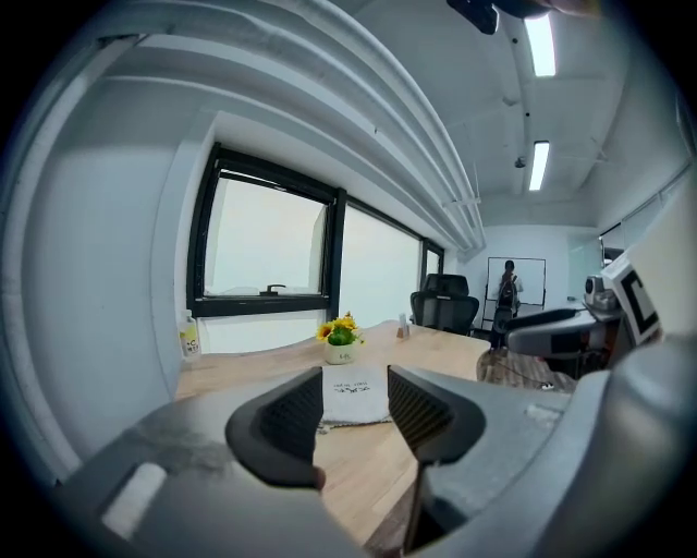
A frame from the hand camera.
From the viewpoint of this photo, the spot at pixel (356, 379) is 0.499 meters away.
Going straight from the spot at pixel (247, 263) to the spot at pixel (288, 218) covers 0.394 meters.
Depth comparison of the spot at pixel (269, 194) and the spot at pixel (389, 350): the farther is the spot at pixel (269, 194).
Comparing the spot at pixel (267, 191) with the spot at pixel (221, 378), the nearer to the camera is the spot at pixel (221, 378).
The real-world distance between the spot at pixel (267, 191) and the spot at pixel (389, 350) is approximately 1.167 meters.
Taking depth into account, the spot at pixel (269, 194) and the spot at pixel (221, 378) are 1.011 meters apart.
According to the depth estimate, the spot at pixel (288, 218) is 1.022 meters from the camera.
